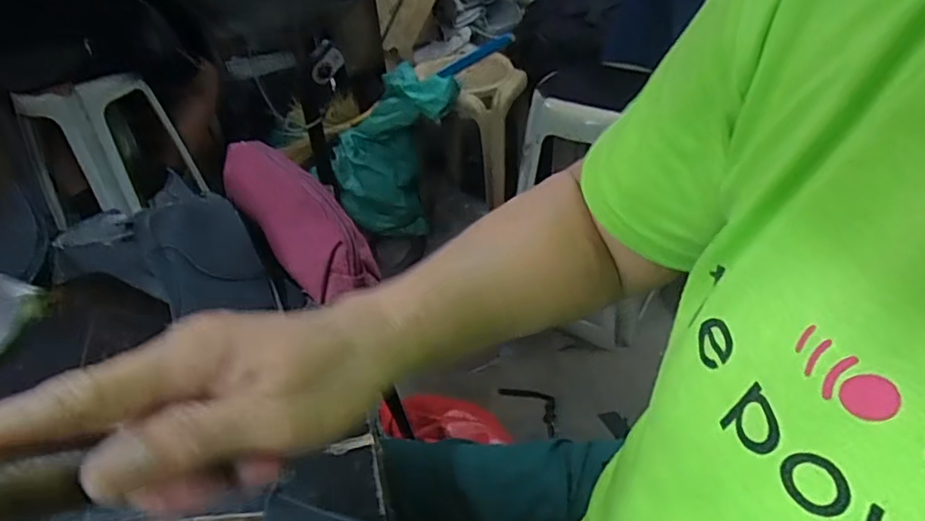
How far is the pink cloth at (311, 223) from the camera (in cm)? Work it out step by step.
Edges: (239, 142), (353, 291)
Real span ≈ 17.1 cm
Apparent span = sqrt((353 - 239)^2 + (291 - 142)^2) = 188 px
Focal length ≈ 600 px
Distance from the camera = focal length * real span / apparent span = 600 * 17.1 / 188 = 54.6 cm
